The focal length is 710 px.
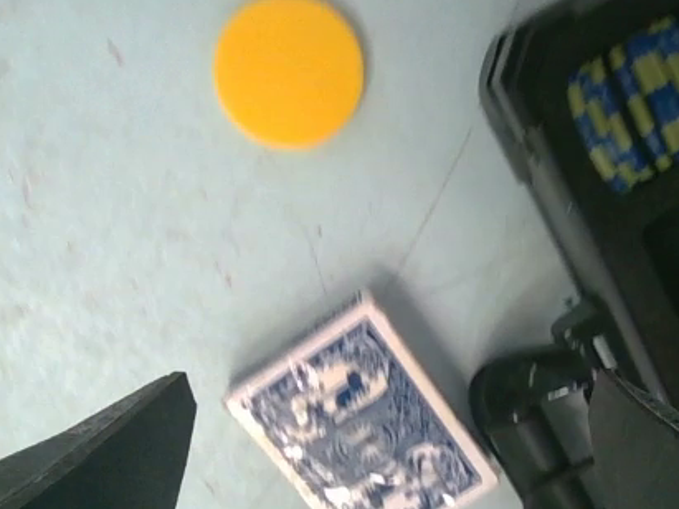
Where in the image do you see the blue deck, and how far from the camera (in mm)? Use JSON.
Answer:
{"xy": [359, 450], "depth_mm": 260}

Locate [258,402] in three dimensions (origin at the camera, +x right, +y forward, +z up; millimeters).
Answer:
(-29, 255, -53)

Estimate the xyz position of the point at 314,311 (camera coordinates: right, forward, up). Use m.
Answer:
(-0.009, 0.267, -0.022)

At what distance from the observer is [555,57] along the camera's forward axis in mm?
200

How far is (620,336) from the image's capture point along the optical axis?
0.720 ft

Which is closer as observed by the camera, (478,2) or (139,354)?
(478,2)

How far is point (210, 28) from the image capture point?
24.5cm

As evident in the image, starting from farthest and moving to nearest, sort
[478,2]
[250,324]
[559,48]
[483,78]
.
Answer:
[250,324]
[478,2]
[483,78]
[559,48]

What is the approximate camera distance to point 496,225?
0.859 feet

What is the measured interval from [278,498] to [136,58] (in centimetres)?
17.2

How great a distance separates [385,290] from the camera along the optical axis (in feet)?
0.87

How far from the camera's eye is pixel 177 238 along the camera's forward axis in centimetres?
26.0

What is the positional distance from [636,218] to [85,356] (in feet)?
0.65

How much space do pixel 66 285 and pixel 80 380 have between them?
37 millimetres

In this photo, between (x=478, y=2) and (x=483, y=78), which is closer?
(x=483, y=78)

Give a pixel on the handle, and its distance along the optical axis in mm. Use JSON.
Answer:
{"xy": [539, 440], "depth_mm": 256}

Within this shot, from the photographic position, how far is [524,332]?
27.1 cm

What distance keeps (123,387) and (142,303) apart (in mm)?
34

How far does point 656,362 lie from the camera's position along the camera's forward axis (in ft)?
0.71
